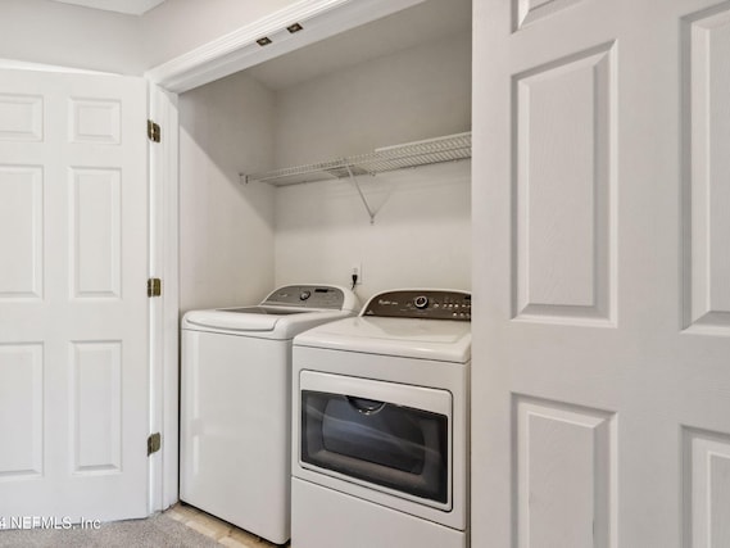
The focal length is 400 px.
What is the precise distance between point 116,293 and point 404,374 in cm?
145

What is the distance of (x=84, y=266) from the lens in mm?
1877

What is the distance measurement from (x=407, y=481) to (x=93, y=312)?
5.25 ft

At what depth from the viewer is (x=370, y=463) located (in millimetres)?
1409

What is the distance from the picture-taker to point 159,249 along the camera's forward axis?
77.5 inches

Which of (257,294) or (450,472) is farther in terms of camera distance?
(257,294)

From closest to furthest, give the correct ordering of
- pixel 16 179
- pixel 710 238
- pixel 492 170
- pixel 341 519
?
pixel 710 238 < pixel 492 170 < pixel 341 519 < pixel 16 179

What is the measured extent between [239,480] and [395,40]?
233 cm

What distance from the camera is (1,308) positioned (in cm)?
182

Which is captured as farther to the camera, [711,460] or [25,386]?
[25,386]

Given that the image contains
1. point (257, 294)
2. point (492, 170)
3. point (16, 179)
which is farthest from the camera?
point (257, 294)

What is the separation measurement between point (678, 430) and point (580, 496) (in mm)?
261

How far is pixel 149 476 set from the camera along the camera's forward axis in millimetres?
1948

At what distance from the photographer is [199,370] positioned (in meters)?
1.94

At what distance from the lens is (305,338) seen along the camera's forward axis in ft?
5.15

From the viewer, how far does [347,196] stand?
2.46 meters

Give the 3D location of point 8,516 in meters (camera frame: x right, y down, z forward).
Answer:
(-1.61, 1.09, 1.83)

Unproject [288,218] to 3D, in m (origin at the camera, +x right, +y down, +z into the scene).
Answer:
(-0.51, -0.37, 2.68)

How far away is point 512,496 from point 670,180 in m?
0.82

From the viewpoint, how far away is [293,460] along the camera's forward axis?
1.59 m

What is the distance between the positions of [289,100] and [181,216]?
1159 mm

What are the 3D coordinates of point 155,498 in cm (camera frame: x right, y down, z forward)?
(-101, 109, 196)

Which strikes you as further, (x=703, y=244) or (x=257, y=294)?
(x=257, y=294)
